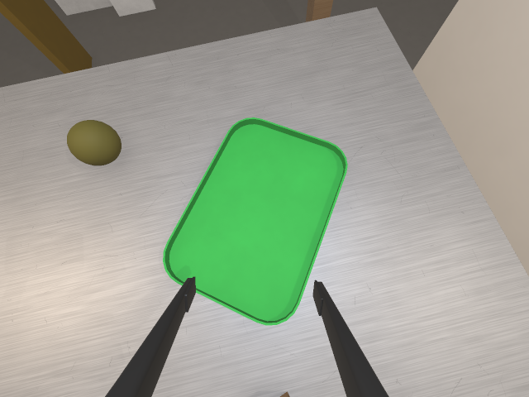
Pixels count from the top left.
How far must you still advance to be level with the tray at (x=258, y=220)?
7.7 inches.
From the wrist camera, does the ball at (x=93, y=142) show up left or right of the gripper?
Left.
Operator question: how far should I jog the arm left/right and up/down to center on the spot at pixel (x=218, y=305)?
Left: 2.0 inches and down: 5.1 inches.
